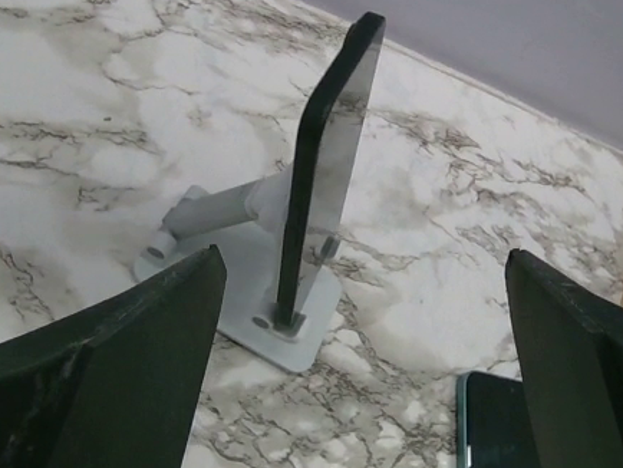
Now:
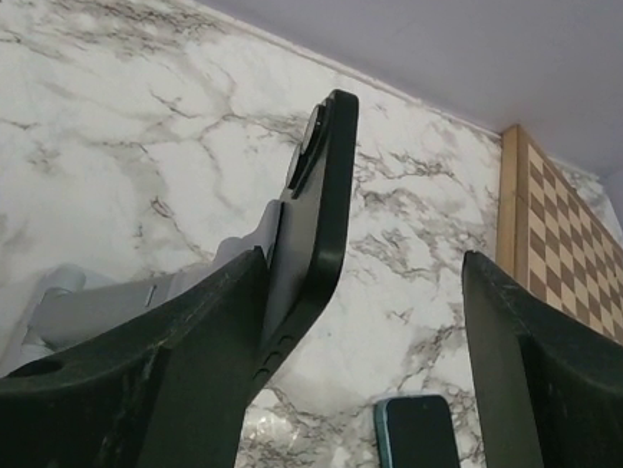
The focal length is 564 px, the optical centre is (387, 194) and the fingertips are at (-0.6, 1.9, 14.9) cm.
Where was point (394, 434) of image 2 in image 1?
[471, 406]
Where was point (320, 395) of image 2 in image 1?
[403, 350]
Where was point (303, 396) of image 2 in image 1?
[385, 347]
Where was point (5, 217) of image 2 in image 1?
[165, 152]
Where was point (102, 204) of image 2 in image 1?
[237, 155]
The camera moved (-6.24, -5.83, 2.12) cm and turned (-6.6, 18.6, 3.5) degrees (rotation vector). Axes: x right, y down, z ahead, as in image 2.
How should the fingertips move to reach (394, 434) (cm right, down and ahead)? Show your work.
Same point in image 1: (471, 406)
Lens distortion: small
Corrected for the turn = (471, 406) rotated by (6.6, -18.6, -3.5) degrees = (297, 335)
Disparity in y = 335 - 434 = -99 px
Pixels from centre = 335 - 194 = 141 px
Depth = (focal length · move down - pixels from centre · move ahead) / disparity = (564 · (-5.83) - 141 · 2.12) / (-99) = (-3288.12 - 298.92) / (-99) = -3587.04 / (-99) = 36.2 cm
Right of the camera = (x - centre x) · depth / focal length = (394 - 387) · 36.2 / 564 = 0.4 cm
Down from the camera = (y - centre y) · depth / focal length = (434 - 194) · 36.2 / 564 = 15.4 cm
Offset = (right, down, depth) - fingertips = (0.4, 15.4, 36.2) - (-0.6, 1.9, 14.9) = (1.0, 13.5, 21.3) cm
Between the fingers? no
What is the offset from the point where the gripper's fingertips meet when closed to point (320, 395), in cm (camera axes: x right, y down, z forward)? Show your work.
Same point in image 1: (403, 350)
Lens distortion: small
Corrected for the turn = (403, 350) rotated by (6.6, -18.6, -3.5) degrees = (225, 291)
Disparity in y = 291 - 395 = -104 px
Pixels from centre = 291 - 194 = 97 px
Depth = (focal length · move down - pixels from centre · move ahead) / disparity = (564 · (-5.83) - 97 · 2.12) / (-104) = (-3288.12 - 205.64) / (-104) = -3493.76 / (-104) = 33.6 cm
Right of the camera = (x - centre x) · depth / focal length = (320 - 387) · 33.6 / 564 = -4.0 cm
Down from the camera = (y - centre y) · depth / focal length = (395 - 194) · 33.6 / 564 = 12.0 cm
Offset = (right, down, depth) - fingertips = (-4.0, 12.0, 33.6) - (-0.6, 1.9, 14.9) = (-3.4, 10.1, 18.7) cm
Between the fingers? no
